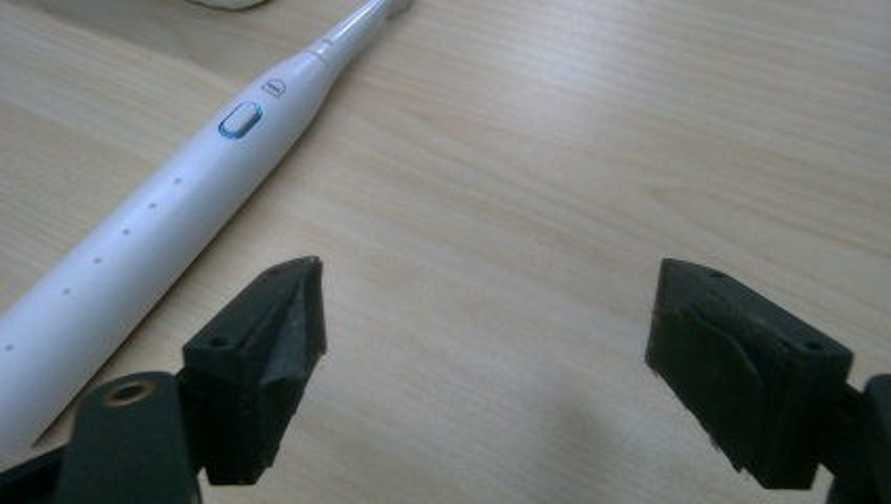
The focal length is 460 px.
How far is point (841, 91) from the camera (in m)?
0.190
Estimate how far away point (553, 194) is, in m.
0.161
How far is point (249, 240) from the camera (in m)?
0.151
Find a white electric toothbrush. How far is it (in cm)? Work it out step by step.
Location: (83, 309)
Endpoints: (149, 178), (213, 235)
Span in the image = sqrt((213 - 149)^2 + (235 - 178)^2) = 86 px
Physical span ≈ 2.4 cm
Depth = focal length * physical span / span in the image = 460 * 2.4 / 86 = 12.8 cm
